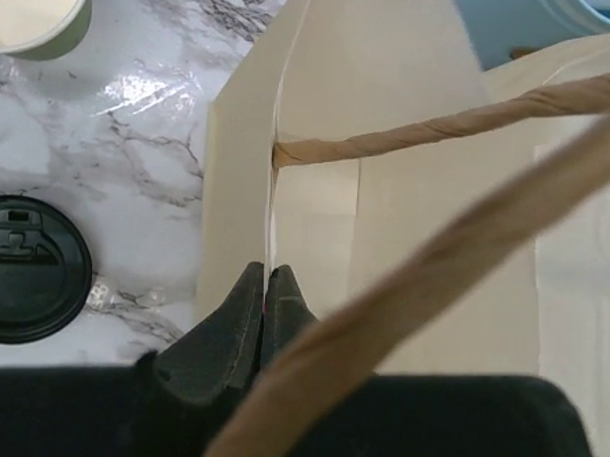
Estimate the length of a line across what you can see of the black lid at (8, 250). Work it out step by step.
Actual span ≈ 9.1 cm
Edges: (8, 196), (8, 342)
Apparent span = 342 − 196 = 146 px
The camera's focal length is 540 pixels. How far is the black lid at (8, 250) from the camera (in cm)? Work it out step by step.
Depth = focal length × actual span ÷ apparent span = 540 × 9.1 ÷ 146 = 33.7 cm
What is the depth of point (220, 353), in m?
0.084
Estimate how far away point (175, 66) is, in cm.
35.6
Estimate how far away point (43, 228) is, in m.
0.338
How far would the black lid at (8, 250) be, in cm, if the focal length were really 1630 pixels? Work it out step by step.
Depth = focal length × actual span ÷ apparent span = 1630 × 9.1 ÷ 146 = 101.6 cm
